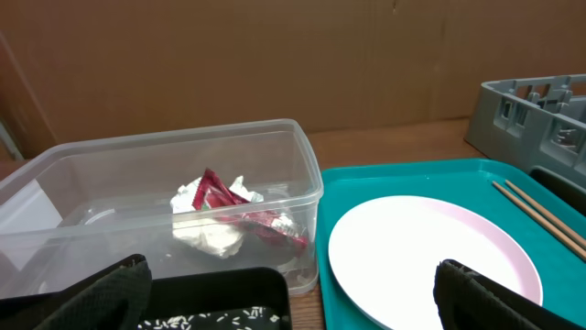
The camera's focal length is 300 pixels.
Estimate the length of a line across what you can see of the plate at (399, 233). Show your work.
True span ~ 18.3 cm
Edge pixels: (330, 263), (532, 263)
Span in pixels = 532 - 330 = 202 px
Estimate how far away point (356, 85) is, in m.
0.585
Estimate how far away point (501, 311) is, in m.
0.066
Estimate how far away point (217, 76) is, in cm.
55.9
